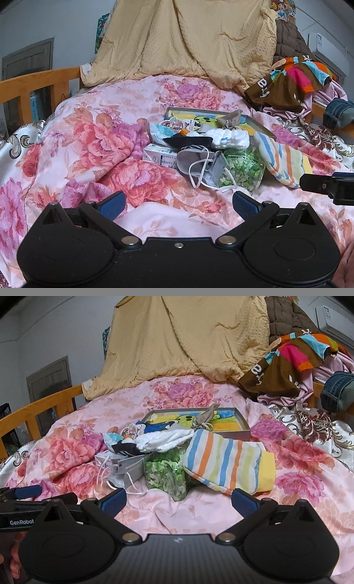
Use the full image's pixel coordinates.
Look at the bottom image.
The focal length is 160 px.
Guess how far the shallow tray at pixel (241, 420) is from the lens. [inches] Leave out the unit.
20.4
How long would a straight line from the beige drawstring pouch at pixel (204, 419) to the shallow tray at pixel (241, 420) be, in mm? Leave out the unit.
137
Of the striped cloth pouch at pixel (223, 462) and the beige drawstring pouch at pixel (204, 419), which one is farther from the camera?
beige drawstring pouch
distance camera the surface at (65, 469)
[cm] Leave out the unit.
30.5
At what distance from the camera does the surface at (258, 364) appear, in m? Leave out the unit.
0.625
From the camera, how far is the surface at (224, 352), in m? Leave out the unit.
0.851
